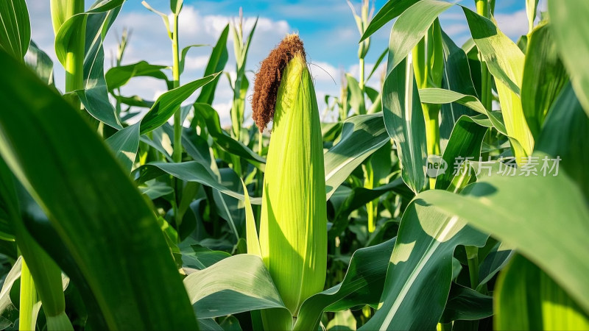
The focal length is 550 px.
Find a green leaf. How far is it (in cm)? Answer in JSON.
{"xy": [505, 78], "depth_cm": 60.0}
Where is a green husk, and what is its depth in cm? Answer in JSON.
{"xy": [295, 191], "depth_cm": 58.2}
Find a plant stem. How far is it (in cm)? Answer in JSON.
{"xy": [176, 115], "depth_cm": 103.8}
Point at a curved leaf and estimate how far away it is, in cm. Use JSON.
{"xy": [406, 123], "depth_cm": 71.2}
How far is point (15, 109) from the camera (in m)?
0.336
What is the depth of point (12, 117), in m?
0.336
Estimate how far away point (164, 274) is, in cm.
37.9
